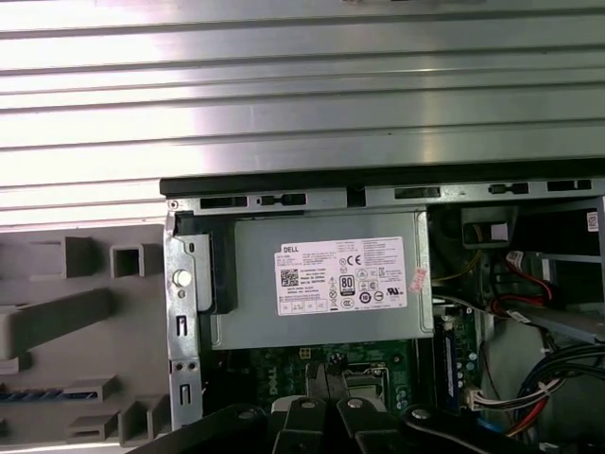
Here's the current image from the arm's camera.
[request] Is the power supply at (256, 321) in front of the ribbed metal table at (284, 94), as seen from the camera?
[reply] Yes
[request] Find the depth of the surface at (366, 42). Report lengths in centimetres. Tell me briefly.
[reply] Somewhere near 38.9 cm.
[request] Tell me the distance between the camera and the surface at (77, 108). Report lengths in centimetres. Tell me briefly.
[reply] It's 38.1 cm away.
